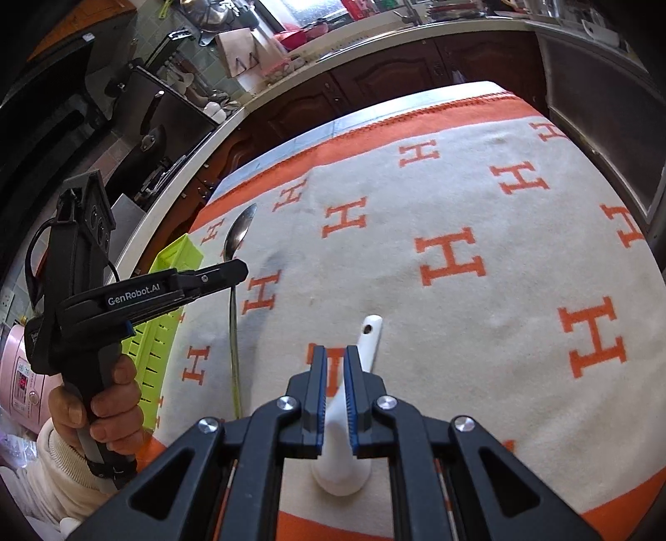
Compute the depth of the spot at (334, 269) in camera coordinates. 21.3cm
What distance is the spot at (453, 173) from the camera at? 20.5cm
Which one is farther, camera-wise: the spot at (319, 213) or the spot at (381, 78)? the spot at (381, 78)
How far apart are the spot at (170, 173) and the spot at (381, 78) in real space, point to point? 76.5cm
How far does the camera sit from the spot at (170, 173)? 65.8cm
Under 12cm from the camera, the spot at (280, 367)? Yes or no? no
How far is the spot at (346, 296) from where the picture was taken? 19.3cm
So how far is the spot at (453, 173) from the spot at (346, 296)? 15.4cm
